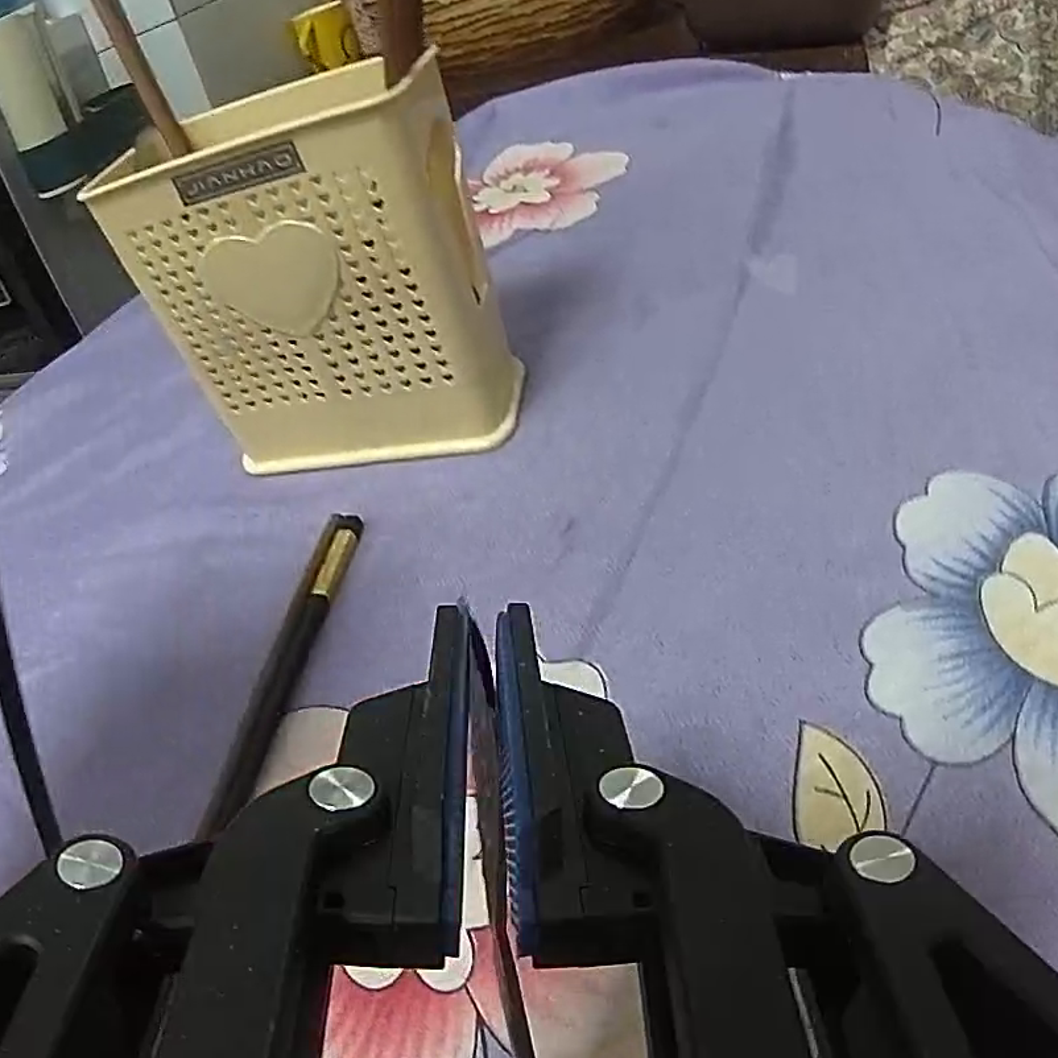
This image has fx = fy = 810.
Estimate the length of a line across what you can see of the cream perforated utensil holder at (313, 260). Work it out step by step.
Physical size ≈ 16.7 cm
Edge pixels: (249, 98), (351, 463)
Size in pixels = √((351 − 249)² + (463 − 98)²) = 379 px
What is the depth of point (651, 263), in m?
0.417
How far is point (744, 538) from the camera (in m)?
0.264
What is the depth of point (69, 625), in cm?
32.5
